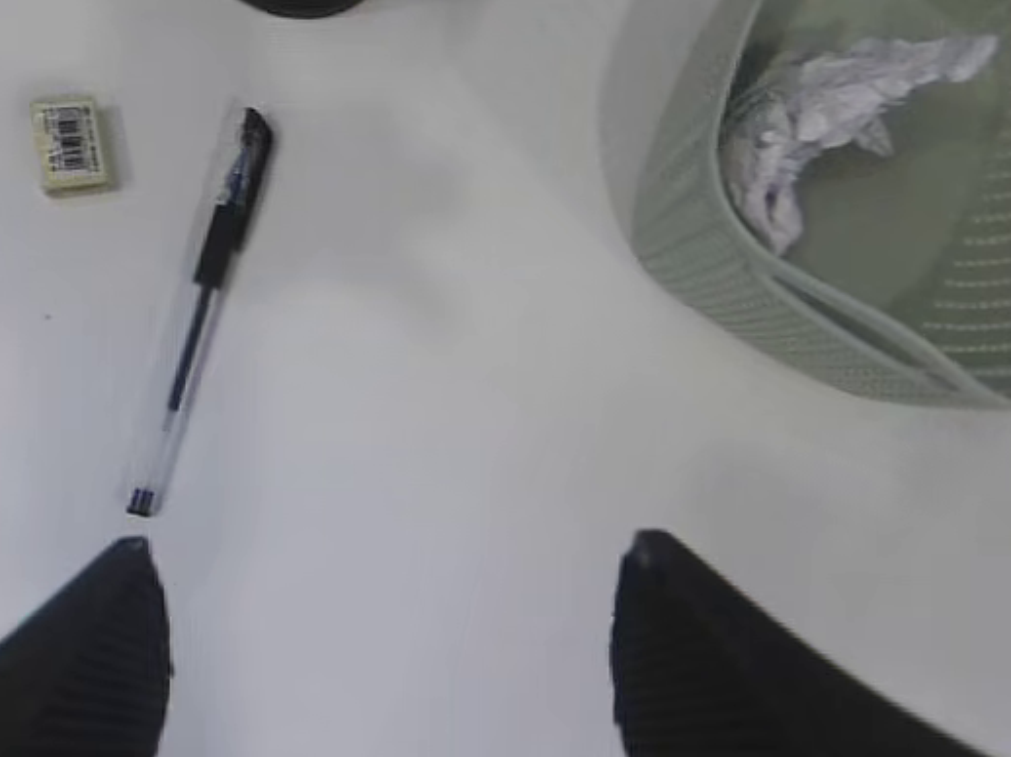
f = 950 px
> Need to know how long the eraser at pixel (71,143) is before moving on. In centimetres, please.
3.4 centimetres.
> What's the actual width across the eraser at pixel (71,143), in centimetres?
2.4 centimetres.
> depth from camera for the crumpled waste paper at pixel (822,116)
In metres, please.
0.321 metres.
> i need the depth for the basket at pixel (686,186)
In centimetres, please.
30.1 centimetres.
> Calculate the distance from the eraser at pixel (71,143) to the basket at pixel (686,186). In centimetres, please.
20.7 centimetres.
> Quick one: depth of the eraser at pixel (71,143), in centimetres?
33.3 centimetres.
